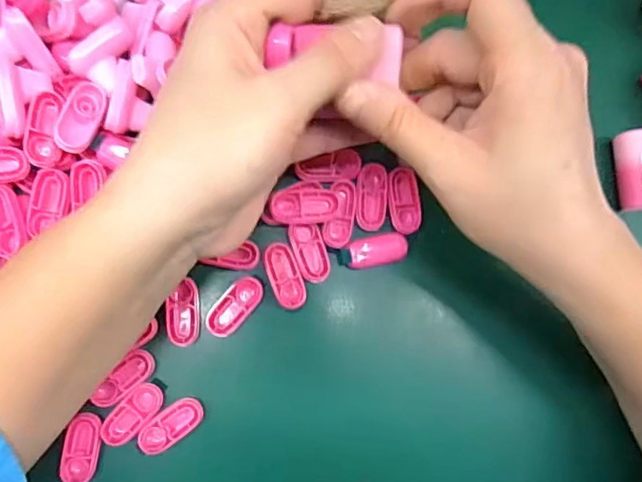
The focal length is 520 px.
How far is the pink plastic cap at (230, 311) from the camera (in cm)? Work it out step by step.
Edge pixels: (259, 280), (210, 334)
True span ≈ 3.7 cm
Span in the image = √((259 − 210)² + (334 − 280)²) = 73 px
Depth = focal length × true span ÷ span in the image = 520 × 3.7 ÷ 73 = 26.4 cm
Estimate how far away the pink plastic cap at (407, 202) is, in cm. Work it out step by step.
Edge pixels: (400, 167), (408, 237)
True span ≈ 3.7 cm
Span in the image = √((408 − 400)² + (237 − 167)²) = 70 px
Depth = focal length × true span ÷ span in the image = 520 × 3.7 ÷ 70 = 27.5 cm
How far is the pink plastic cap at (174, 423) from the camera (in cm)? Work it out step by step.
Edge pixels: (139, 449), (201, 403)
True span ≈ 3.8 cm
Span in the image = √((201 − 139)² + (449 − 403)²) = 77 px
Depth = focal length × true span ÷ span in the image = 520 × 3.8 ÷ 77 = 25.7 cm
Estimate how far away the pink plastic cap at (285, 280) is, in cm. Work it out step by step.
Edge pixels: (271, 244), (297, 309)
True span ≈ 3.6 cm
Span in the image = √((297 − 271)² + (309 − 244)²) = 70 px
Depth = focal length × true span ÷ span in the image = 520 × 3.6 ÷ 70 = 26.7 cm
